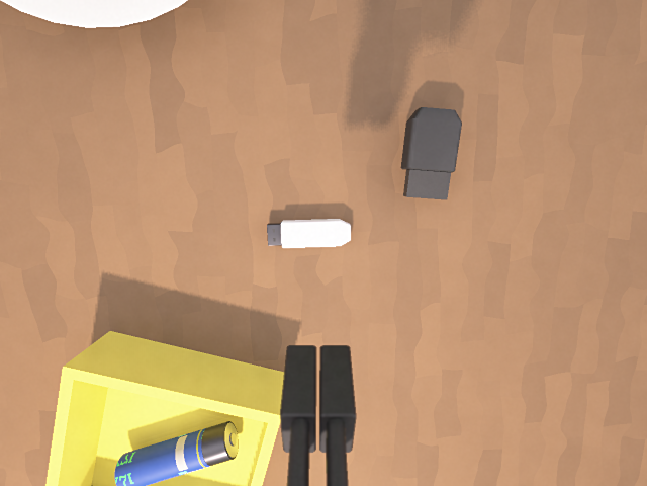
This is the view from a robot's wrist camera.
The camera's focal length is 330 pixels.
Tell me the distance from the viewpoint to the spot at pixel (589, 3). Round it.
18 centimeters

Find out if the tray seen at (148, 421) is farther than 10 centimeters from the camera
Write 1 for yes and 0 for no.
1

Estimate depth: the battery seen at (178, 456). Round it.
20 centimeters

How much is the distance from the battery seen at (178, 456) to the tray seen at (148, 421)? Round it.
3 centimeters

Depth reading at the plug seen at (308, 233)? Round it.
19 centimeters

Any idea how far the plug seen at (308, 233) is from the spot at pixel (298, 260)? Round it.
2 centimeters

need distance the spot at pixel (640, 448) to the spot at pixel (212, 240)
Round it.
32 centimeters

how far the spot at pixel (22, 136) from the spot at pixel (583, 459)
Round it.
40 centimeters

